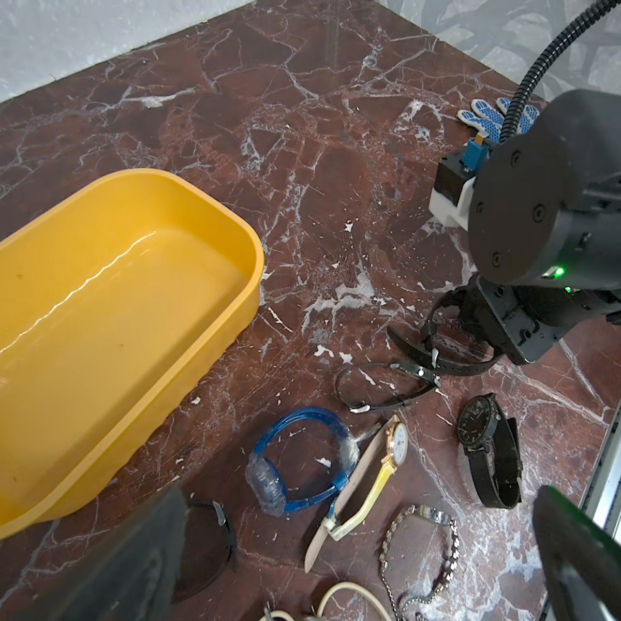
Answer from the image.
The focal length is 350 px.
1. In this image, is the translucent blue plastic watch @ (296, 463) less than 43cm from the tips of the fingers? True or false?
True
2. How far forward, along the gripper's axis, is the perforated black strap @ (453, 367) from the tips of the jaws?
20.1cm
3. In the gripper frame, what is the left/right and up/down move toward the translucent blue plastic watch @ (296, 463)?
Left: 5.1cm; down: 13.5cm
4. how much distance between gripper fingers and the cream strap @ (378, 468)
19.4cm
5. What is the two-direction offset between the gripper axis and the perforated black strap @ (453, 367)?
Right: 8.4cm; down: 10.1cm
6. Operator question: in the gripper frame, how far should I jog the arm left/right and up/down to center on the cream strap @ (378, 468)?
Right: 1.3cm; down: 14.2cm
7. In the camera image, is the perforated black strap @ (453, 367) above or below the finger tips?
Above
